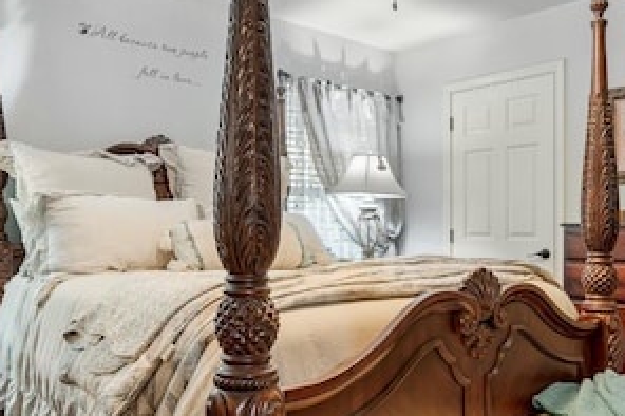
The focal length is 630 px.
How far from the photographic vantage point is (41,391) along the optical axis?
2.33 metres

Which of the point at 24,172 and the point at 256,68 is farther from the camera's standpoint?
the point at 24,172

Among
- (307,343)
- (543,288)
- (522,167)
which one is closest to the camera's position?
(307,343)

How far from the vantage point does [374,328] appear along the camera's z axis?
5.51 ft

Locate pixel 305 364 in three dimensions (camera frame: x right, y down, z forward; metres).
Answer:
(-0.01, 0.38, 1.53)

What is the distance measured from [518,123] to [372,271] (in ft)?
8.37

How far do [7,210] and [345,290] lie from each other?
209cm

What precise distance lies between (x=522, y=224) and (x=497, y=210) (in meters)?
0.23

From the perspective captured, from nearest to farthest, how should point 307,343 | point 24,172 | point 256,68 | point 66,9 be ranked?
point 256,68 < point 307,343 < point 24,172 < point 66,9

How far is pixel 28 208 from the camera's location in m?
2.88

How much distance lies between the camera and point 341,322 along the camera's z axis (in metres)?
1.64

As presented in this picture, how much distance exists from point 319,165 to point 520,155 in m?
1.40

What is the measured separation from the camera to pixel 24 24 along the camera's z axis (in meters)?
3.40

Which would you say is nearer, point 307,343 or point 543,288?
point 307,343

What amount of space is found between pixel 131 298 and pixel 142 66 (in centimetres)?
215

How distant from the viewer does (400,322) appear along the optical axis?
162 centimetres

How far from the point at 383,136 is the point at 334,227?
2.77ft

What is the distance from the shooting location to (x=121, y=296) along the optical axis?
2049 millimetres

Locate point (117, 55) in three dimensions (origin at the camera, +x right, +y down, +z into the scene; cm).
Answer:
(-107, -84, 370)

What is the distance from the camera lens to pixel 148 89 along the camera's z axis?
3.81 metres

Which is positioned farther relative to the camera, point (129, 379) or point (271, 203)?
point (129, 379)

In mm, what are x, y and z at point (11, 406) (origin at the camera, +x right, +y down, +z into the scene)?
(-1175, 793, 2617)

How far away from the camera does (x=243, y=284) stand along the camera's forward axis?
1321 mm
